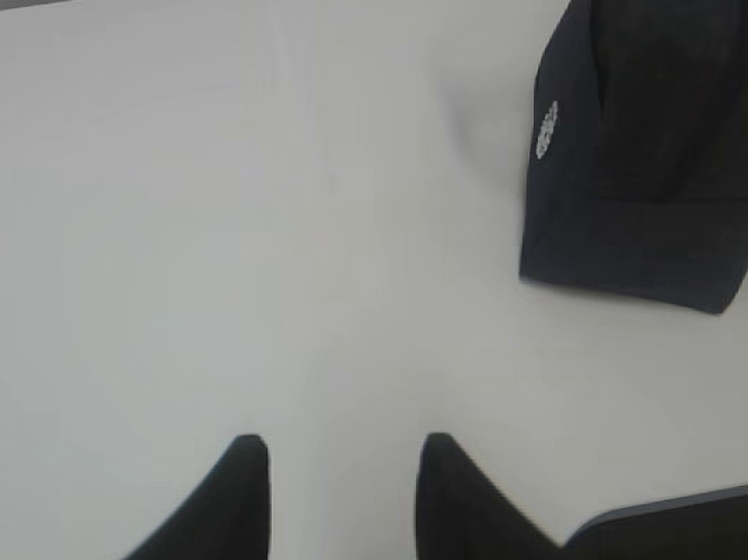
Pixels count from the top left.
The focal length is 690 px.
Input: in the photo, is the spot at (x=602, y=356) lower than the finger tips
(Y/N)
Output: N
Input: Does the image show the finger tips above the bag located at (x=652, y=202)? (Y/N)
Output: N
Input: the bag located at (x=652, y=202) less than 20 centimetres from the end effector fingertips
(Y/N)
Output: N
